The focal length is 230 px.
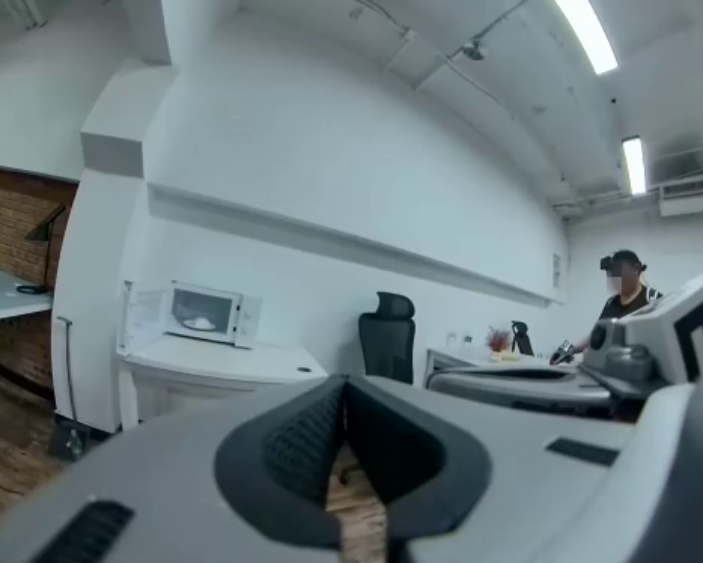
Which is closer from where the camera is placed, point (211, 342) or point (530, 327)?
point (211, 342)

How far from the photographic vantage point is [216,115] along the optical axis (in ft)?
3.261

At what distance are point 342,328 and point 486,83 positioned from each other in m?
2.467

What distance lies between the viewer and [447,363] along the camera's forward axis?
1.701m

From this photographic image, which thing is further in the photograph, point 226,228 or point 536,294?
point 536,294

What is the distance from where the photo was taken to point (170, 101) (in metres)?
0.801

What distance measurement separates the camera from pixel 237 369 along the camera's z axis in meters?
0.750

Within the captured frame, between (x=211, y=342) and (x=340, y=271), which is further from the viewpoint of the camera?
(x=340, y=271)

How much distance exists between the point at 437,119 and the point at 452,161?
0.432 m

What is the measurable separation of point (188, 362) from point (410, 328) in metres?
1.297

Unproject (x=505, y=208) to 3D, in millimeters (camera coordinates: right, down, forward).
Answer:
(1717, -790, 2177)

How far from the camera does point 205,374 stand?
0.667m

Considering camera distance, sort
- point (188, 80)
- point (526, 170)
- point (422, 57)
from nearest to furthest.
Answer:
point (188, 80)
point (422, 57)
point (526, 170)

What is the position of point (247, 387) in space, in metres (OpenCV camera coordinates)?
(-0.363, 0.379, 0.729)

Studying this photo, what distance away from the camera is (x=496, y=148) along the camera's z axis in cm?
215.7

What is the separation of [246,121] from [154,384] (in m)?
1.381

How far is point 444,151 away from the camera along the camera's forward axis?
5.756 feet

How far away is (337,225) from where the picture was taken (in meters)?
1.344

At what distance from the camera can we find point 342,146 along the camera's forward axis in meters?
1.338

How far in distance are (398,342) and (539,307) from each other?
2870 mm

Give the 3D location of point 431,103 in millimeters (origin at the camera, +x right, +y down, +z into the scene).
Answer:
(759, -1663, 1706)

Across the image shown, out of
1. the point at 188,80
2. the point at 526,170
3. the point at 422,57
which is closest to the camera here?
the point at 188,80

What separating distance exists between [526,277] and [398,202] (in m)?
2.079
